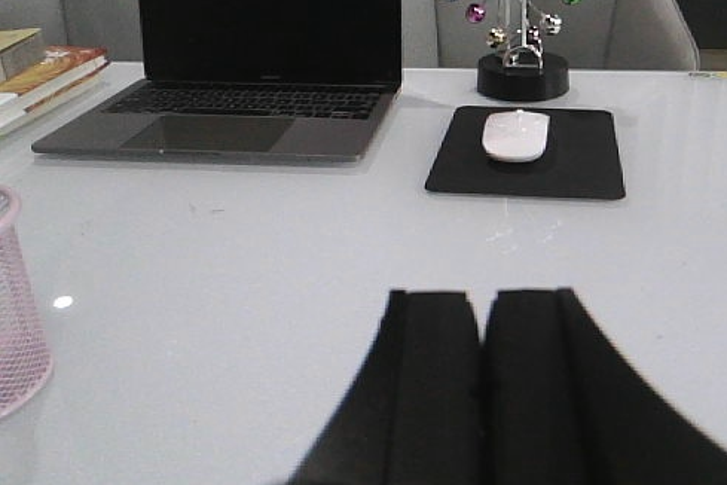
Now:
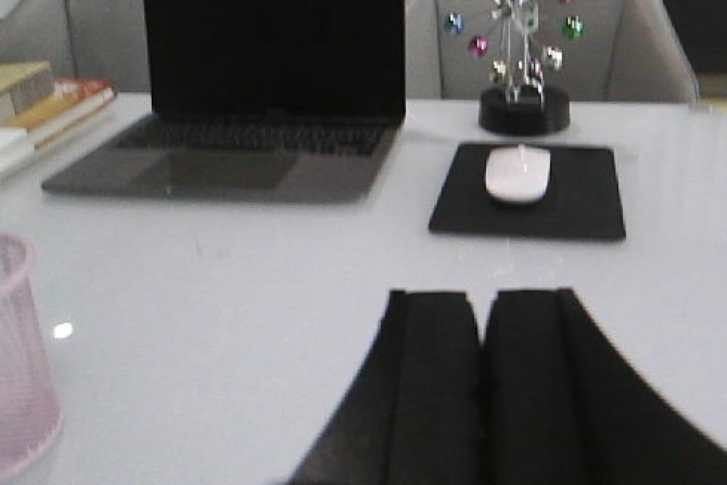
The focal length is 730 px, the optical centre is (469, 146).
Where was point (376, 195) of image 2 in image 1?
[373, 157]
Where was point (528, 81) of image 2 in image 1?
[526, 47]
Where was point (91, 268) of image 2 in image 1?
[83, 227]
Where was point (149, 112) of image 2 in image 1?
[142, 78]
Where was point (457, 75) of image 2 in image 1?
[454, 41]
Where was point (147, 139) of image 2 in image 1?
[140, 103]
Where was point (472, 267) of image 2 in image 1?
[470, 229]
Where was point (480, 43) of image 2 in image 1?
[478, 10]
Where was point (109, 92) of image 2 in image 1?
[101, 59]
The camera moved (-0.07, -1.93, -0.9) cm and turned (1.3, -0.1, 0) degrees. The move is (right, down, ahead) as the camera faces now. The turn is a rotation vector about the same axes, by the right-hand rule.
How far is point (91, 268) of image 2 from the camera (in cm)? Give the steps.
Same point in image 1: (83, 227)
Lens distortion: small
Without the rotation = (83, 227) rotated by (-1.3, 0.1, 0) degrees = (84, 244)
Disparity in y = 244 - 268 = -24 px
Pixels from centre = 244 - 146 = 98 px
Depth = (focal length · move down - pixels from centre · move ahead) / disparity = (730 · (-1.93) - 98 · (-0.9)) / (-24) = (-1408.9 - (-88.2)) / (-24) = -1320.7 / (-24) = 55.0 cm
